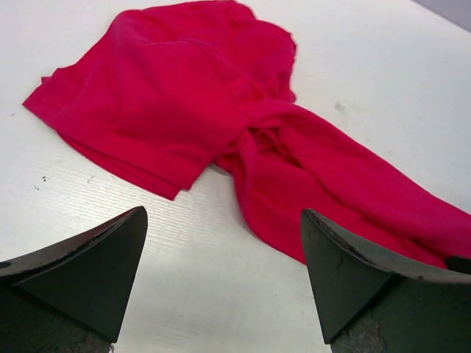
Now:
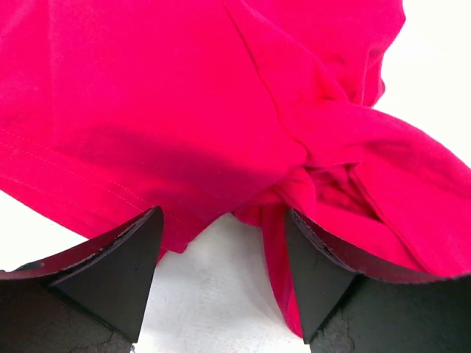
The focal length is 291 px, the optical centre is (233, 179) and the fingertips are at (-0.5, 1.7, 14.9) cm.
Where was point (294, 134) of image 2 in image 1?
[244, 112]
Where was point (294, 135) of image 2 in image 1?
[243, 112]
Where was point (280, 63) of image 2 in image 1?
[234, 80]
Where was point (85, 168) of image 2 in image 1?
[133, 141]
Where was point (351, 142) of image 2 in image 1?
[272, 114]
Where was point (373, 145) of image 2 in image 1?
[285, 118]
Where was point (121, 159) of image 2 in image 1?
[155, 133]
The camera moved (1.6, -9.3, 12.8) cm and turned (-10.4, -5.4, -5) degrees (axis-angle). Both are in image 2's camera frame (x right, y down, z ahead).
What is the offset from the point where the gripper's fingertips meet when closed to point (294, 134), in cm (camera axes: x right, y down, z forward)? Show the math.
Match in image 1: (244, 112)
Lens distortion: small
Corrected for the turn = (244, 112) rotated by (10.4, 5.4, 5) degrees = (282, 55)
Shift in y = 55 − 134 = -79 px
Pixels from centre = 55 − 179 = -124 px
Depth = (focal length × move down − pixels from centre × move ahead) / shift = (291 × (-9.3) − (-124) × 12.8) / (-79) = (-2706.3 − (-1587.2)) / (-79) = -1119.1 / (-79) = 14.2 cm
Right of the camera = (x − centre x) × depth / focal length = (294 − 233) × 14.2 / 291 = 3.0 cm
Down from the camera = (y − centre y) × depth / focal length = (134 − 179) × 14.2 / 291 = -2.2 cm
Offset = (right, down, depth) − fingertips = (3.0, -2.2, 14.2) − (-0.5, 1.7, 14.9) = (3.5, -3.9, -0.7) cm
Would the fingertips close on that exact spot? no
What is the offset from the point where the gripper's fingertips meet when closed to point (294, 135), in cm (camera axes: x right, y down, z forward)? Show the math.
Match in image 1: (243, 112)
Lens distortion: small
Corrected for the turn = (243, 112) rotated by (10.4, 5.4, 5) degrees = (281, 55)
Shift in y = 55 − 135 = -80 px
Pixels from centre = 55 − 179 = -124 px
Depth = (focal length × move down − pixels from centre × move ahead) / shift = (291 × (-9.3) − (-124) × 12.8) / (-80) = (-2706.3 − (-1587.2)) / (-80) = -1119.1 / (-80) = 14.0 cm
Right of the camera = (x − centre x) × depth / focal length = (294 − 233) × 14.0 / 291 = 2.9 cm
Down from the camera = (y − centre y) × depth / focal length = (135 − 179) × 14.0 / 291 = -2.1 cm
Offset = (right, down, depth) − fingertips = (2.9, -2.1, 14.0) − (-0.5, 1.7, 14.9) = (3.4, -3.8, -0.9) cm
Would the fingertips close on that exact spot? no
